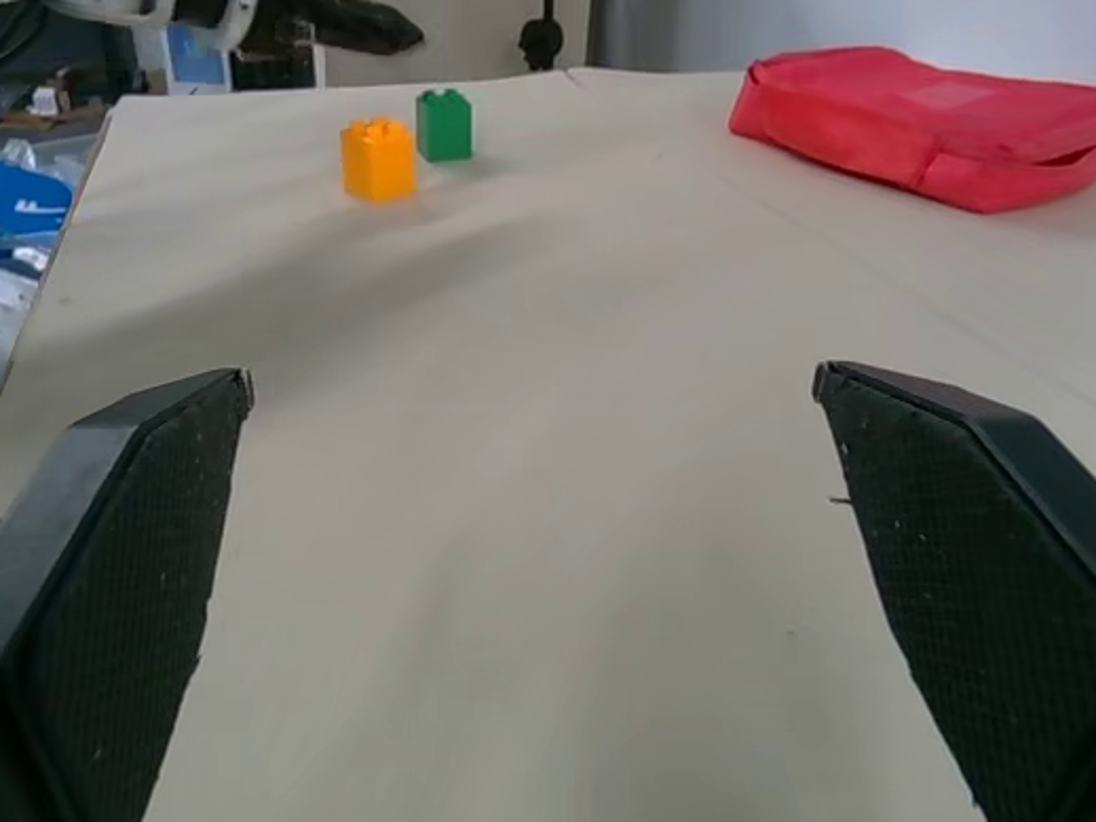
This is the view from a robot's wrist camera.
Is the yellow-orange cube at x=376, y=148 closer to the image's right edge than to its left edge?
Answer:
no
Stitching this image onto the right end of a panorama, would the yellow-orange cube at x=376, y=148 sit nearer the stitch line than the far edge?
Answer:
yes
